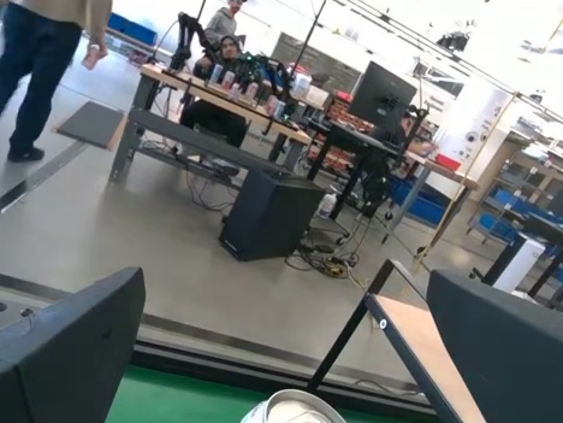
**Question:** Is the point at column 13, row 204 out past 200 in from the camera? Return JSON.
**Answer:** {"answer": false}

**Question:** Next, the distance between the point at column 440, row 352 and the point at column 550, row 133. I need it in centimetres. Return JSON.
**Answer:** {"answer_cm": 568.1}

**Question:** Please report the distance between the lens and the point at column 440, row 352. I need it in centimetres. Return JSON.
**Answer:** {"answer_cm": 28.1}

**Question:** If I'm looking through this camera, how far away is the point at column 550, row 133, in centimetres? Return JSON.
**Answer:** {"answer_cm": 491.9}

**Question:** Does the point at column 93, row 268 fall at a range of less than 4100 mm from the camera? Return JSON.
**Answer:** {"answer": true}

